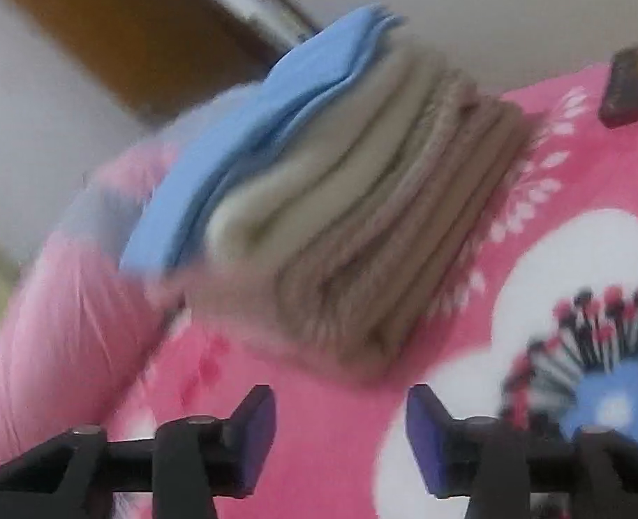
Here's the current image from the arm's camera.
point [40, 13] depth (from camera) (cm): 193.9
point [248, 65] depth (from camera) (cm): 254.6
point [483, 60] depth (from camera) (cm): 145.2
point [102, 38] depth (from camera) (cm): 209.5
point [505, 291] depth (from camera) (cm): 26.7
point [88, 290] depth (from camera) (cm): 78.4
